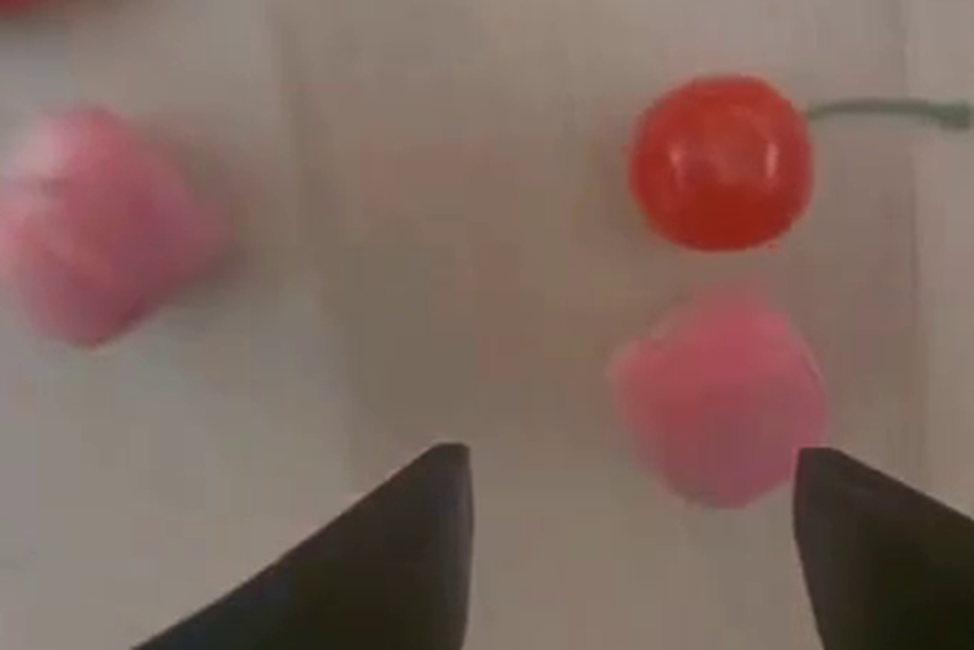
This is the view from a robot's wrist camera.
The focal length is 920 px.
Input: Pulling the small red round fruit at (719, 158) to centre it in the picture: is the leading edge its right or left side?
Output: left
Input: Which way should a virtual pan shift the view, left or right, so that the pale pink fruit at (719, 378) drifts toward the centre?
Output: right
